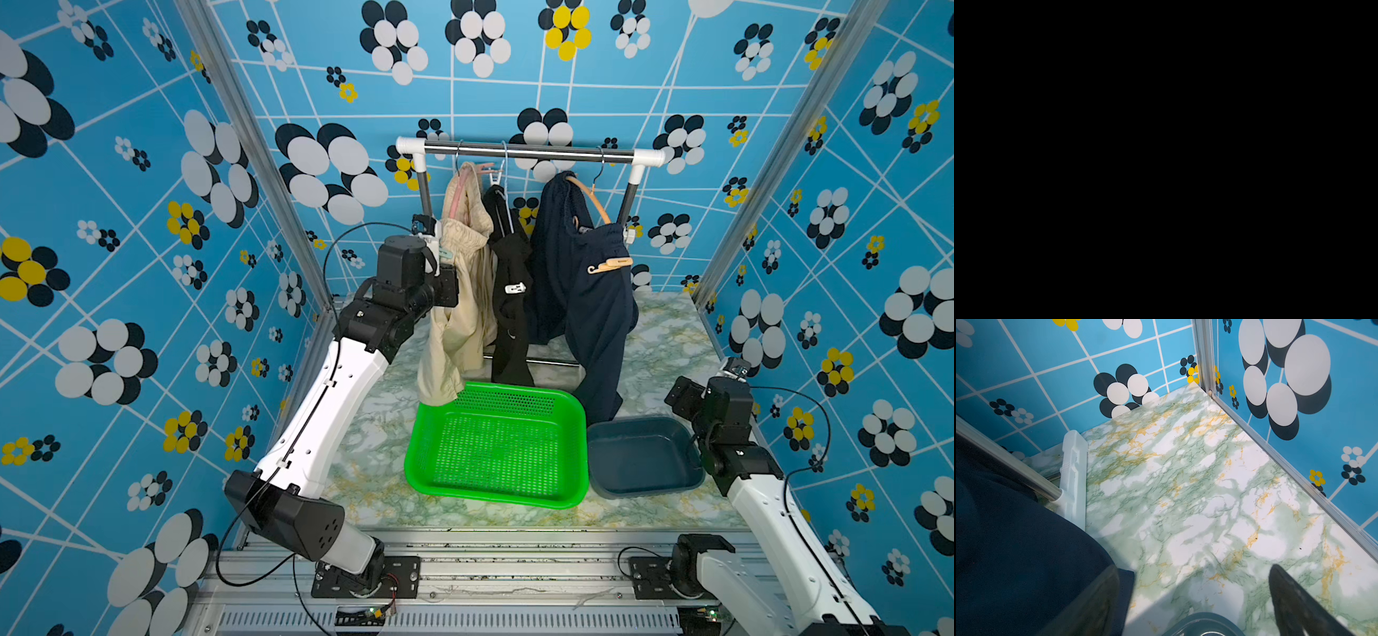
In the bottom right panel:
The side of the gripper that the navy fabric at column 995, row 538 is on is the left.
The axial distance from the jaws to the navy fabric at column 995, row 538 is 69 millimeters.
